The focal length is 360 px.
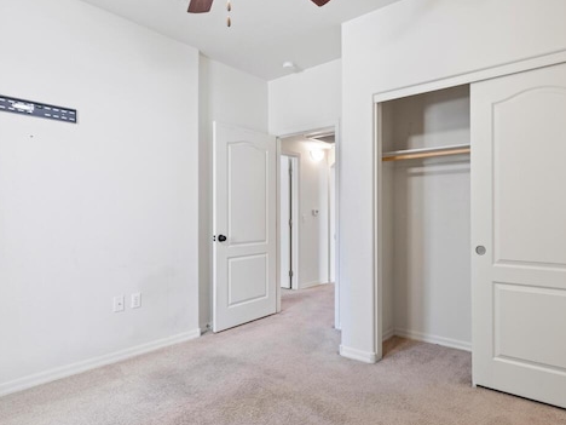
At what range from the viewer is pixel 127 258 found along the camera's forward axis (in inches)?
127

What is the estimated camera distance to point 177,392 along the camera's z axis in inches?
97.5

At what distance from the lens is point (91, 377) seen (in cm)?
281

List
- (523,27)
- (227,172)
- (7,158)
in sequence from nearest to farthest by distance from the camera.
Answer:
(523,27), (7,158), (227,172)

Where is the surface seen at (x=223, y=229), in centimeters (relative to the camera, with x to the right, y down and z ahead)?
(-60, 18, 385)

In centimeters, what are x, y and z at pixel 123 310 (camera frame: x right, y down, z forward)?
(-131, 83, 319)

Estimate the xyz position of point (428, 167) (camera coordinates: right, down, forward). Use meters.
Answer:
(1.35, -0.41, 3.23)

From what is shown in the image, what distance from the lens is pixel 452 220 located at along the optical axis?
3.09m

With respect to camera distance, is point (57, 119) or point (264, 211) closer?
point (57, 119)

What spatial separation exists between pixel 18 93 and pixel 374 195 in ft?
8.55

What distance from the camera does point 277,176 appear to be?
4.41 meters

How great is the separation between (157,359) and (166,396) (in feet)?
2.43

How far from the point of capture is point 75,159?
2964mm

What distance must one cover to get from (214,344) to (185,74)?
2572mm

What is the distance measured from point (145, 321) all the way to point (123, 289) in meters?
0.36

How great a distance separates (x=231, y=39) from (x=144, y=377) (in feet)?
9.65

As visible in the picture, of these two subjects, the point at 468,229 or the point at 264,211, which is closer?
the point at 468,229

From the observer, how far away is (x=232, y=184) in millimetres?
3957

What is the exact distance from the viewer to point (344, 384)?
2455 mm

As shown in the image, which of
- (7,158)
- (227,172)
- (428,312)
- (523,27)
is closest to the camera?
(523,27)

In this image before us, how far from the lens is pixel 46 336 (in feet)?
9.15

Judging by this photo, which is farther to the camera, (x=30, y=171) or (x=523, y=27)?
(x=30, y=171)

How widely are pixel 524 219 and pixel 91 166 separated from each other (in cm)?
315
